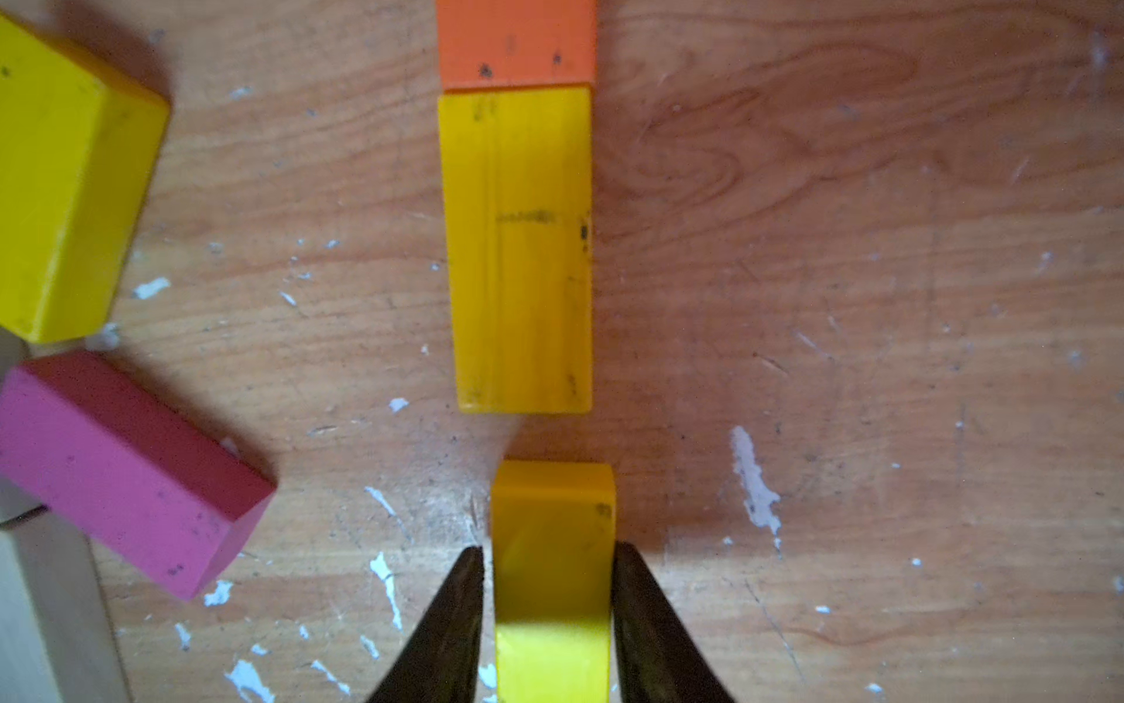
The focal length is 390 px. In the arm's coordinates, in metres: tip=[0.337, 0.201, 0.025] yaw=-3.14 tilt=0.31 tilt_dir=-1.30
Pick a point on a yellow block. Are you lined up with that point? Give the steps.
Yellow block: at (549, 505)
Going straight down, the gripper lands at: (552, 567)
Offset right in the picture ≈ -0.001 m
Offset up in the picture ≈ 0.020 m
Picture right, in the arm's axes = (cos(yaw), sin(yaw)) = (cos(-3.14), sin(-3.14)) = (-1.000, -0.002)
Picture up, in the arm's axes = (-sin(yaw), cos(yaw)) = (0.002, -1.000)
Move = offset right × picture right + offset up × picture up = -0.001 × (-1.000, -0.002) + 0.020 × (0.002, -1.000) = (0.001, -0.020) m
Target = tip + move = (0.337, 0.201) + (0.001, -0.020) = (0.338, 0.181) m
Length of the move = √(0.001² + (-0.020)²) = 0.02002 m
Lined up (within 0.02 m)? 0.02002 ≥ 0.02, so no
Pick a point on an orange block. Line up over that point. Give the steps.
Orange block: at (516, 42)
Going straight down, the gripper lands at: (552, 567)
Offset right in the picture ≈ -0.008 m
Offset up in the picture ≈ 0.104 m
Picture right, in the arm's axes = (cos(yaw), sin(yaw)) = (cos(-3.14), sin(-3.14)) = (-1.000, -0.002)
Picture up, in the arm's axes = (-sin(yaw), cos(yaw)) = (0.002, -1.000)
Move = offset right × picture right + offset up × picture up = -0.008 × (-1.000, -0.002) + 0.104 × (0.002, -1.000) = (0.008, -0.104) m
Target = tip + move = (0.337, 0.201) + (0.008, -0.104) = (0.345, 0.097) m
Length of the move = √(0.008² + (-0.104)²) = 0.104 m
Already lined up (within 0.02 m)? 0.104 ≥ 0.02, so no
